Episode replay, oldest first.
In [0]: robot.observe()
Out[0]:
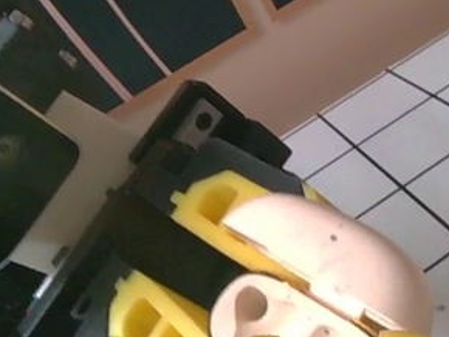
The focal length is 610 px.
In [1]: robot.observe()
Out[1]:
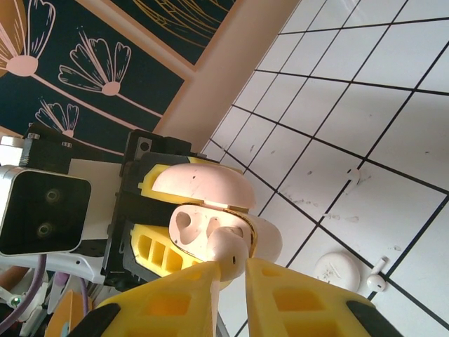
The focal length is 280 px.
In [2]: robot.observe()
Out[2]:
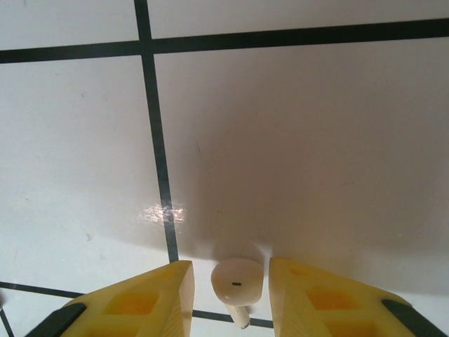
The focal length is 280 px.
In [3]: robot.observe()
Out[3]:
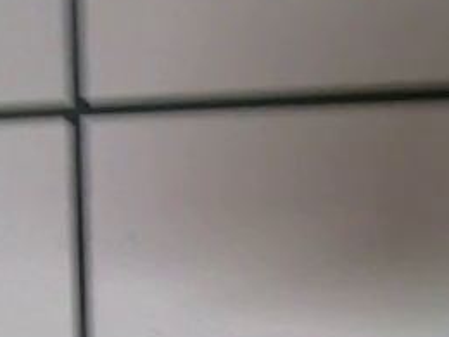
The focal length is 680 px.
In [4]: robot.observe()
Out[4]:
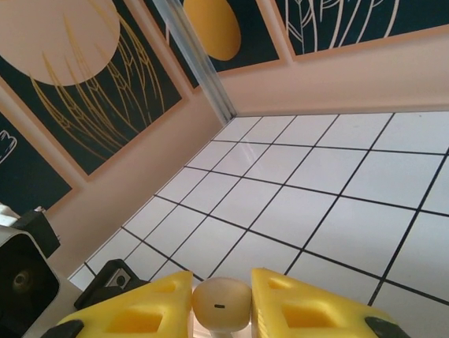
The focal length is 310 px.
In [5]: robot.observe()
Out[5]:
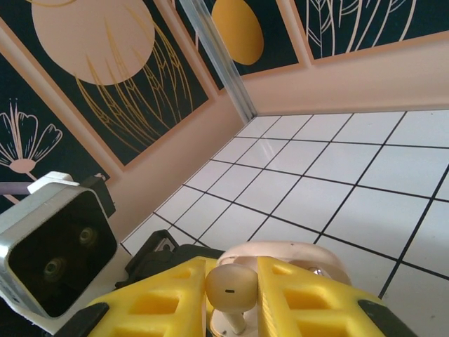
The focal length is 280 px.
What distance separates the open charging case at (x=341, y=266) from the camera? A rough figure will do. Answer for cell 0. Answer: 110 millimeters
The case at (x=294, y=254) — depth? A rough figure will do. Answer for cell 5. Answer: 103 millimeters
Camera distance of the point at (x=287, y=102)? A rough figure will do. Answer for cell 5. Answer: 758 millimeters
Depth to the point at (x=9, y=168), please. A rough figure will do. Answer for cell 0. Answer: 159 millimeters
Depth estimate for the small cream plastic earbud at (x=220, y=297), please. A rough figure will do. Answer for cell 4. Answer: 86 millimeters
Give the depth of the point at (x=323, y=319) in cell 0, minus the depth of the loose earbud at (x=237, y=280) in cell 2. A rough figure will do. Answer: 34 millimeters
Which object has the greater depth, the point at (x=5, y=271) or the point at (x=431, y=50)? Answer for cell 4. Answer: the point at (x=431, y=50)
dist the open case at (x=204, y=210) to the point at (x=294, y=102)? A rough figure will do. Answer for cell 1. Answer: 428 millimeters
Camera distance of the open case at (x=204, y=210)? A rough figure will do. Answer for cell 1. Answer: 122 millimeters
